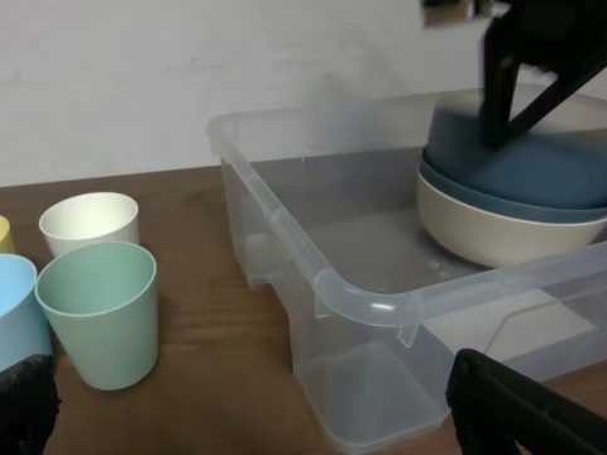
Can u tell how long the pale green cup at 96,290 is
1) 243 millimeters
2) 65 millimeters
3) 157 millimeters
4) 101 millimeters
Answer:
4
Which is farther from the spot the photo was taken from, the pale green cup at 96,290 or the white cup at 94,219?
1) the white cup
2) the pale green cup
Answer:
1
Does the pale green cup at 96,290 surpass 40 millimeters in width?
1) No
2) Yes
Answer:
2
